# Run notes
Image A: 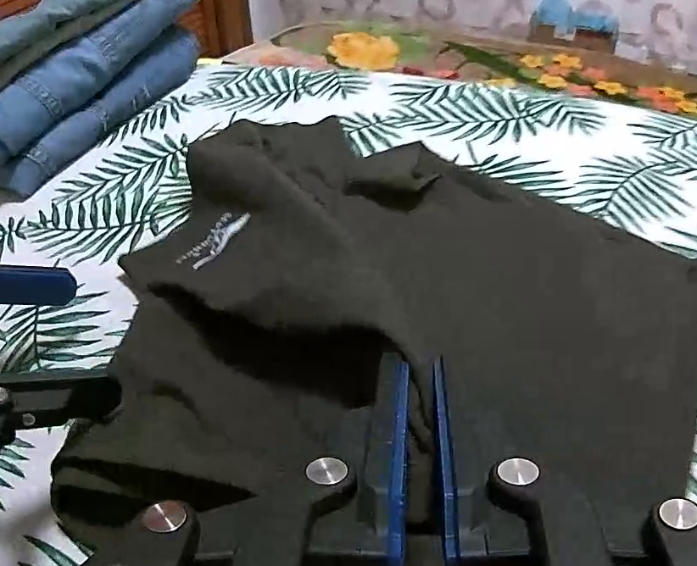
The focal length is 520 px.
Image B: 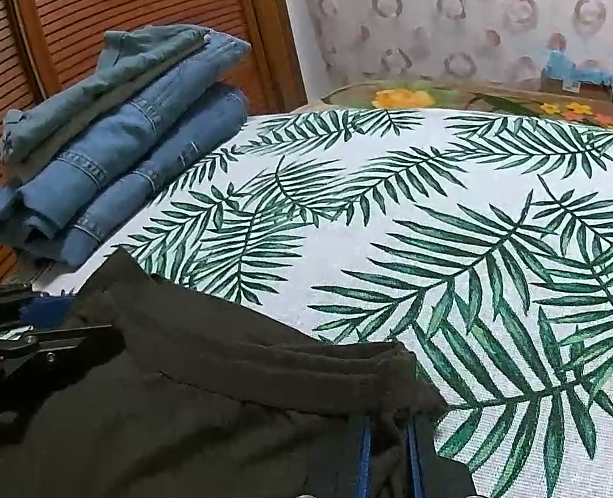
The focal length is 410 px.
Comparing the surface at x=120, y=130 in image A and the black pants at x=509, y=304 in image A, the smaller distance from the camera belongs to the black pants at x=509, y=304 in image A.
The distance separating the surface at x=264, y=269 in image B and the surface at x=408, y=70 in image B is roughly 2031mm.
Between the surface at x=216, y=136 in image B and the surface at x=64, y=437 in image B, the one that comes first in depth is the surface at x=64, y=437 in image B.
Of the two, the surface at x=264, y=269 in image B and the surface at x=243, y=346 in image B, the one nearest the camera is the surface at x=243, y=346 in image B.
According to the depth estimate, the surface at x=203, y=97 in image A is 468mm from the camera.
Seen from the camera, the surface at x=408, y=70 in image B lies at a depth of 1959mm.
